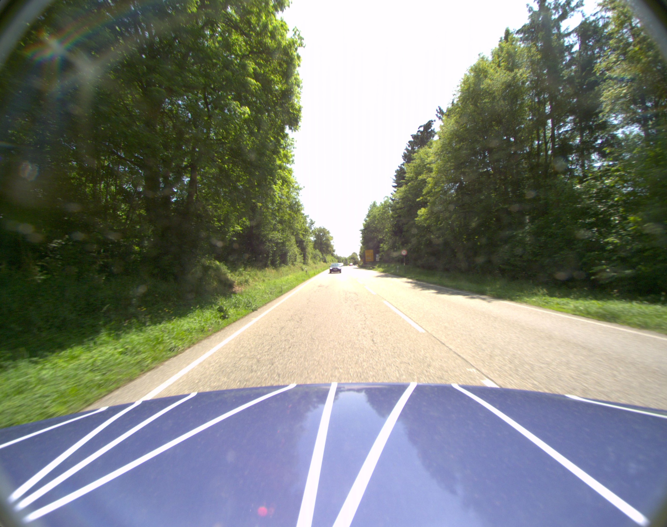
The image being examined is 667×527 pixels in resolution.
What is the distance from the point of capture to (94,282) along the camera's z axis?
286 inches

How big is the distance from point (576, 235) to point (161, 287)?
1719 cm

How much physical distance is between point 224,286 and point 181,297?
3724mm

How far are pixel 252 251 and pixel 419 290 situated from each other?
15841mm

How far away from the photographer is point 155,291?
8356mm

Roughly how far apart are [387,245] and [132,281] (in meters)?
52.9

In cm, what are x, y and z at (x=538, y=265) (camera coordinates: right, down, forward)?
(1108, -1, 1275)

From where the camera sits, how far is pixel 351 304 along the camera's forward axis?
30.3 ft

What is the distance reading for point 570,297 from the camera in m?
9.57

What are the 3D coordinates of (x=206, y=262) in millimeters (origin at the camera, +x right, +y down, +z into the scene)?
(-8275, -268, 15131)

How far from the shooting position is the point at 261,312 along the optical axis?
8238mm

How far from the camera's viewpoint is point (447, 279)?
19.3m

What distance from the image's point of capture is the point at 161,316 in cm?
746

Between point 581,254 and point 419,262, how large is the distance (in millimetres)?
19742

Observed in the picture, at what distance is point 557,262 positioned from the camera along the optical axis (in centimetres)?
1053

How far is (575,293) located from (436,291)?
17.3ft

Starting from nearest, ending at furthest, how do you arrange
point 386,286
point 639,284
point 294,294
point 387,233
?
point 639,284
point 294,294
point 386,286
point 387,233

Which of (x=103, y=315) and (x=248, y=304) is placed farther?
(x=248, y=304)

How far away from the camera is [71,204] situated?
876 centimetres

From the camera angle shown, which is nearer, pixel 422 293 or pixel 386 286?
pixel 422 293

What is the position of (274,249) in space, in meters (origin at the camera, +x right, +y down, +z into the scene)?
(-6.75, -1.79, 26.22)

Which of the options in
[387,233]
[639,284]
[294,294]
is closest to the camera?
[639,284]
